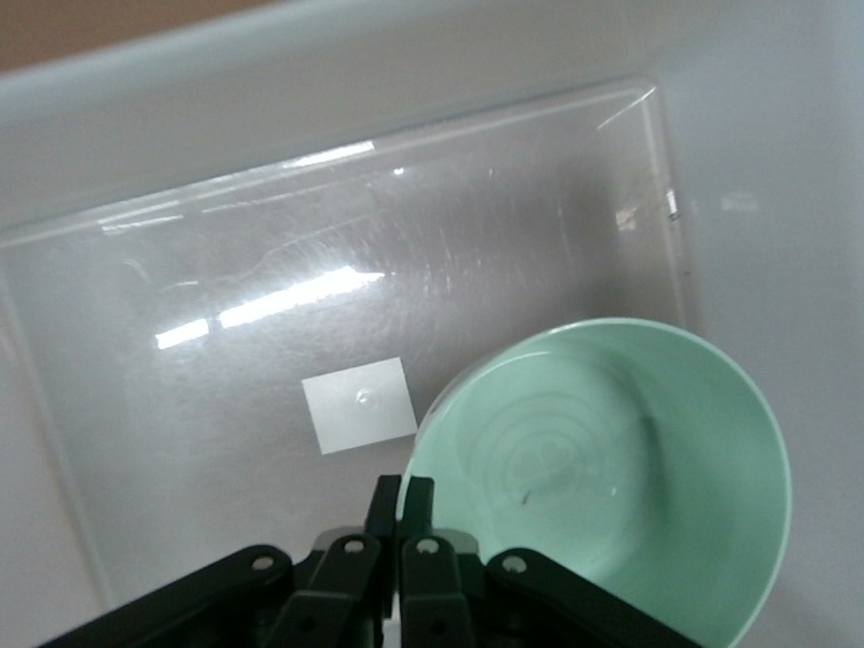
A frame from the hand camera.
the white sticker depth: 9.2 inches
